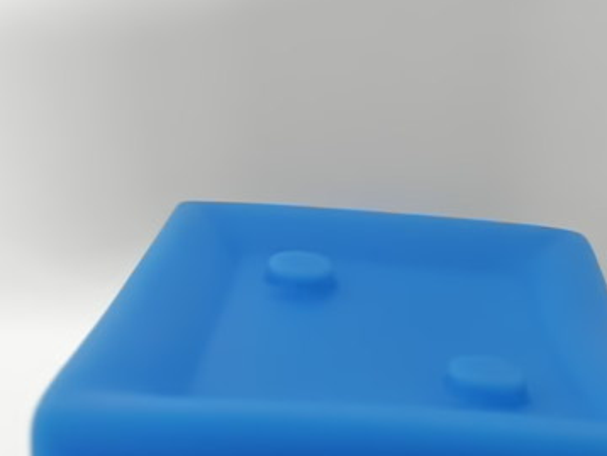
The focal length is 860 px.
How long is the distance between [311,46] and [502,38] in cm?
2.9

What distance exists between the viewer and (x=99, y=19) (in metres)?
0.132

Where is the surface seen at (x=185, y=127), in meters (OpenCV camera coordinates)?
(-0.018, -0.016, 0.136)

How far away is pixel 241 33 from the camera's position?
0.130 m

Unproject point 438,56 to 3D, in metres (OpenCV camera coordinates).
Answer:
(0.020, -0.026, 0.128)

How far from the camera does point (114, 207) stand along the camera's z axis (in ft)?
0.464

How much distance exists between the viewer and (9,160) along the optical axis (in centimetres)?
14.1

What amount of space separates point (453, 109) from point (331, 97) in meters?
0.019

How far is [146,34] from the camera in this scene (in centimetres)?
13.2

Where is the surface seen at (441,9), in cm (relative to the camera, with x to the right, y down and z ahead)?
(2.1, -3.3, 12.6)

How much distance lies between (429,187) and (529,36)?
0.028m

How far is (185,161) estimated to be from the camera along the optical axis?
0.452ft

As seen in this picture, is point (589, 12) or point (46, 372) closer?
point (589, 12)

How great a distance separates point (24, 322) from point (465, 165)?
7.8 cm

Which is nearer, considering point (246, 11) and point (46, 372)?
point (246, 11)

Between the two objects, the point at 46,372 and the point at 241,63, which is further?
the point at 46,372

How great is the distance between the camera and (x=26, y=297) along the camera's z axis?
0.148 meters

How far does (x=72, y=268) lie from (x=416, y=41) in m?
0.067

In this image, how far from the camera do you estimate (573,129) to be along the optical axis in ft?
0.425

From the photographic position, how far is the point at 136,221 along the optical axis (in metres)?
0.142
